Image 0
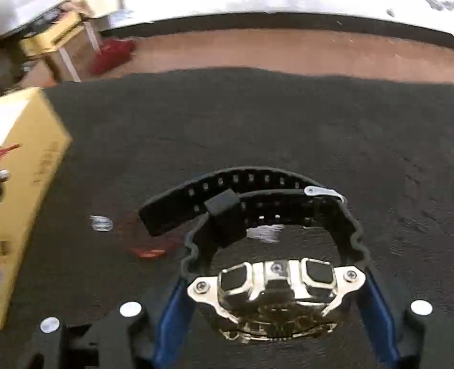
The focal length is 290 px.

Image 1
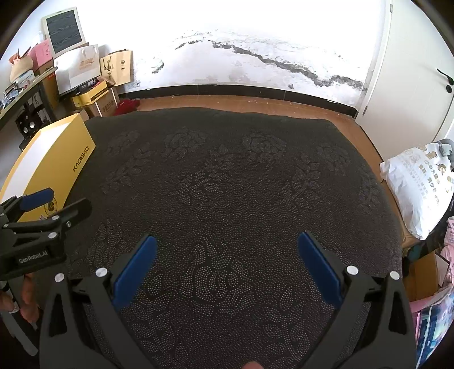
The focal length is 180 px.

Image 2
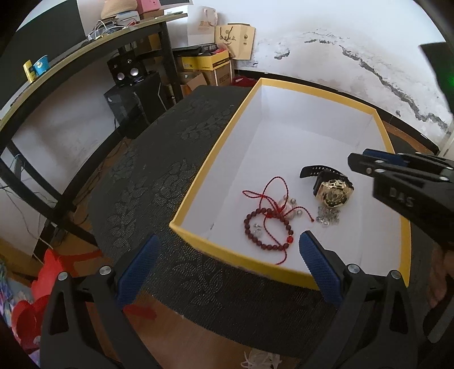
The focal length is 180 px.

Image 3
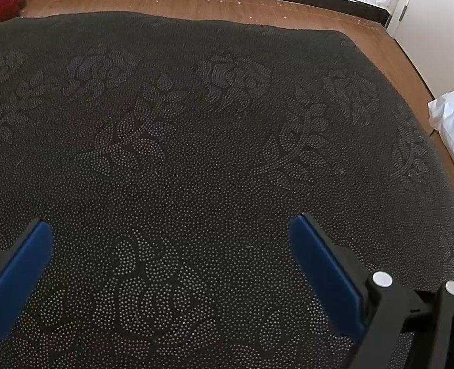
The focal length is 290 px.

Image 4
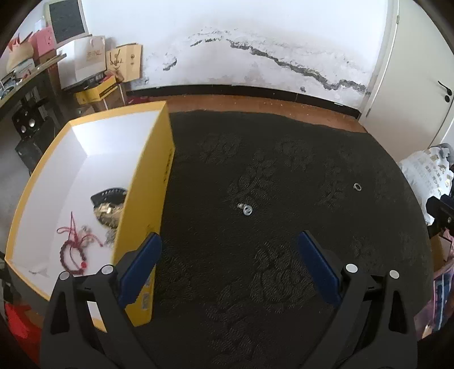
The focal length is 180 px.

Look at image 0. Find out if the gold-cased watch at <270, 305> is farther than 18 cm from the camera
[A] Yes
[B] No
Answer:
B
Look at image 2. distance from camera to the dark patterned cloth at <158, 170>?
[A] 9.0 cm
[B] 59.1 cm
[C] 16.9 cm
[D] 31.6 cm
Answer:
D
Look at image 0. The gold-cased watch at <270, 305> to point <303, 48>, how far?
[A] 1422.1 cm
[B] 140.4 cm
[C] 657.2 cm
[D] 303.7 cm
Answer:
B
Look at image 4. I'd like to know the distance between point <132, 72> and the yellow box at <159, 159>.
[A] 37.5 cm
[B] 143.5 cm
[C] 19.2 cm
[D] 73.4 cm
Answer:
B
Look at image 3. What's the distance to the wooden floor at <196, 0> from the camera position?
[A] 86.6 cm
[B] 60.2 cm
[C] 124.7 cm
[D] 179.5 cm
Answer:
C
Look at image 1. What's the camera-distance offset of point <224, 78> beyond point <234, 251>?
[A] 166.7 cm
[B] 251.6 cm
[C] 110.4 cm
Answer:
C
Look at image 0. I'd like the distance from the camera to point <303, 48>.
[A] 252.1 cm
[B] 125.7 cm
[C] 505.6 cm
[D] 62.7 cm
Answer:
B
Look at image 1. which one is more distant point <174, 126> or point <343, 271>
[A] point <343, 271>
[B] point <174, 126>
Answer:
B
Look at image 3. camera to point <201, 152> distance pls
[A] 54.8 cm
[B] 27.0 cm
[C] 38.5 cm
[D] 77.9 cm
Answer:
B
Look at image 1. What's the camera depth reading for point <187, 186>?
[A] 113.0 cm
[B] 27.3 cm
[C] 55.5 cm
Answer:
B
